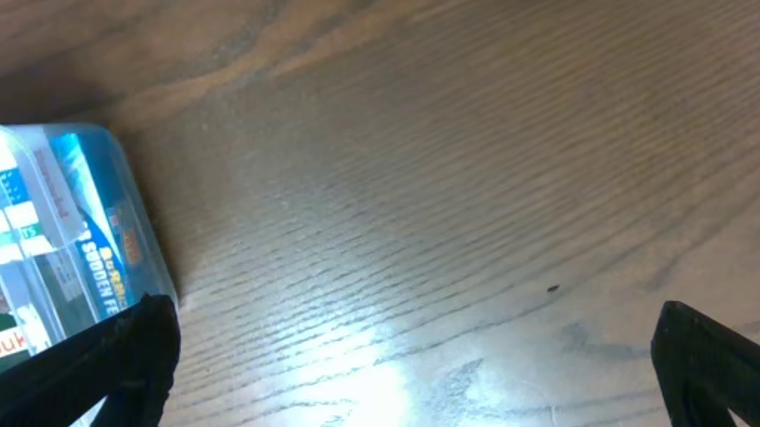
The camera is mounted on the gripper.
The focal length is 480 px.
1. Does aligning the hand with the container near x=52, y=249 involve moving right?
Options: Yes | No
No
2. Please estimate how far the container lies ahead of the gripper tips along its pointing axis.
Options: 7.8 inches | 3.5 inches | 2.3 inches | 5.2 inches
3.5 inches
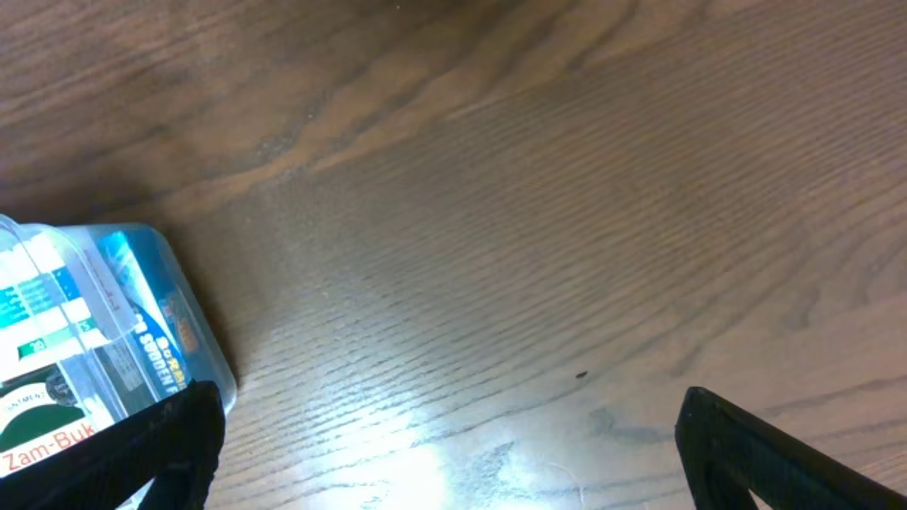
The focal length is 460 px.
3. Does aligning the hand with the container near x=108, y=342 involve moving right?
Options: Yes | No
No
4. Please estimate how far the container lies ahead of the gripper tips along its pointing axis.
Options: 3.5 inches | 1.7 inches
3.5 inches
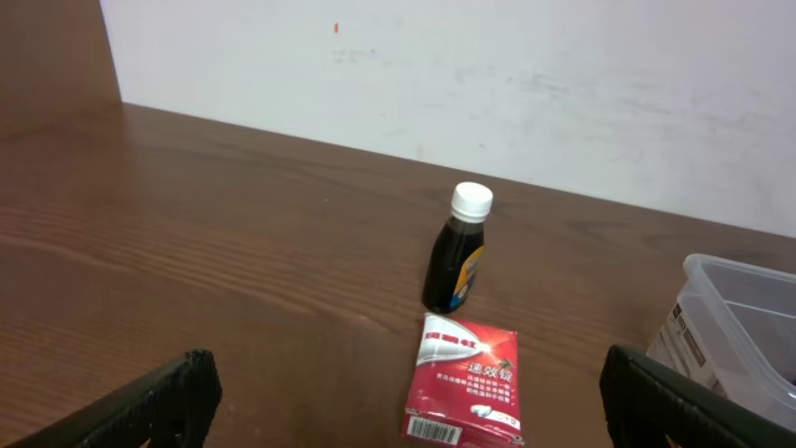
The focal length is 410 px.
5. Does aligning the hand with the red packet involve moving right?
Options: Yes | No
Yes
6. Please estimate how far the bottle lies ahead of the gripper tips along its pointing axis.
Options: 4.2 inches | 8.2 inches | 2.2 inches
8.2 inches
